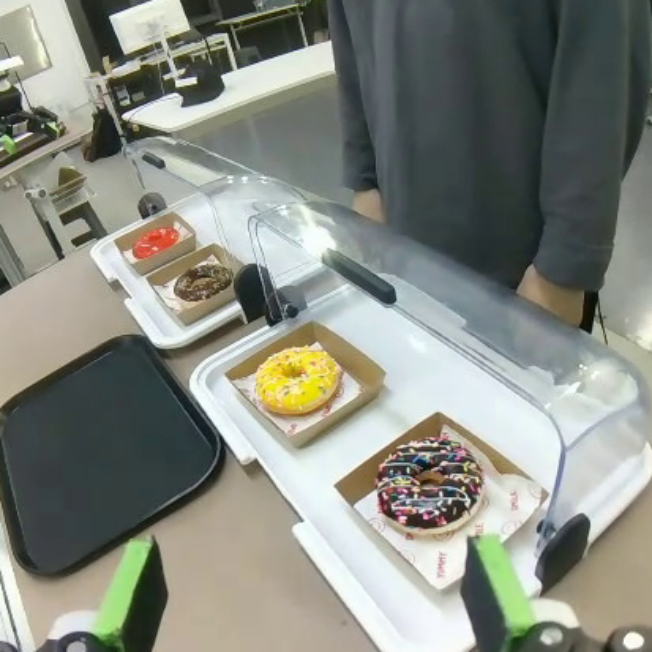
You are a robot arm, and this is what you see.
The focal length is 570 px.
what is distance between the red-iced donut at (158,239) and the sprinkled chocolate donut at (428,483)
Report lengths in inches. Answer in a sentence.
The Euclidean distance from the red-iced donut at (158,239) to the sprinkled chocolate donut at (428,483) measures 27.4 inches.

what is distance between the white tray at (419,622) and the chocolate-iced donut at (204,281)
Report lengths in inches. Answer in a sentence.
The Euclidean distance from the white tray at (419,622) to the chocolate-iced donut at (204,281) measures 22.5 inches.

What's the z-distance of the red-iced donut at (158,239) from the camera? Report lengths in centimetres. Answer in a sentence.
The red-iced donut at (158,239) is at a depth of 96.6 centimetres.

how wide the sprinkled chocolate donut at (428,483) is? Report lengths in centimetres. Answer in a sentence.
Edge to edge, the sprinkled chocolate donut at (428,483) spans 8.8 centimetres.

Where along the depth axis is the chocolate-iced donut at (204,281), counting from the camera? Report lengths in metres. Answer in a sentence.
Looking through the camera, the chocolate-iced donut at (204,281) is about 0.817 metres away.

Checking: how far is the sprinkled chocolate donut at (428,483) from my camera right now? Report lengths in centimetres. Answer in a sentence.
From the viewpoint of this photo, the sprinkled chocolate donut at (428,483) is 45.8 centimetres away.

